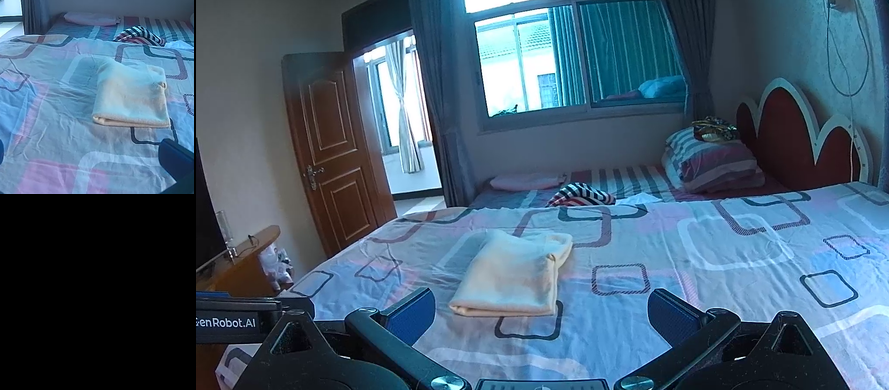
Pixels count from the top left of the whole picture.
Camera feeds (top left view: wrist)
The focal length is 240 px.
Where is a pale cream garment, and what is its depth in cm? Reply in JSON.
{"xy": [131, 95], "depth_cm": 58.8}
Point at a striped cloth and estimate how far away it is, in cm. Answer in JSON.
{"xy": [139, 36], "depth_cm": 137.9}
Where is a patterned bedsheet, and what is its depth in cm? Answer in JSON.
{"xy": [23, 109], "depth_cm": 57.6}
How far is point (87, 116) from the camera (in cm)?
56.5
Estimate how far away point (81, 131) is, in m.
0.516
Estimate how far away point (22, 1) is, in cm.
234.4
